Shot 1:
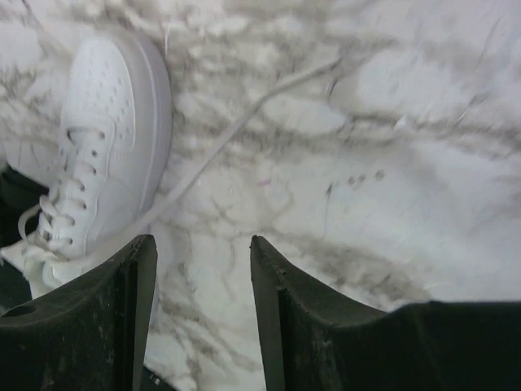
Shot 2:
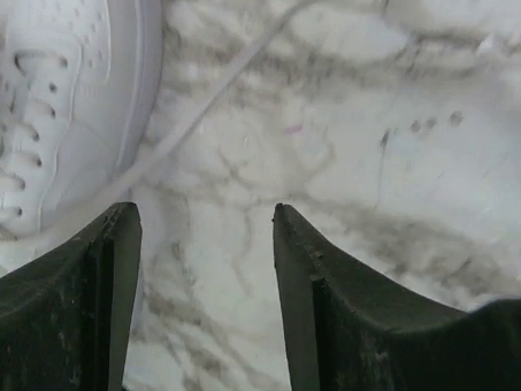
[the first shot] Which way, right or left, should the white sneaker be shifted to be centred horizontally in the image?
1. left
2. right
2. right
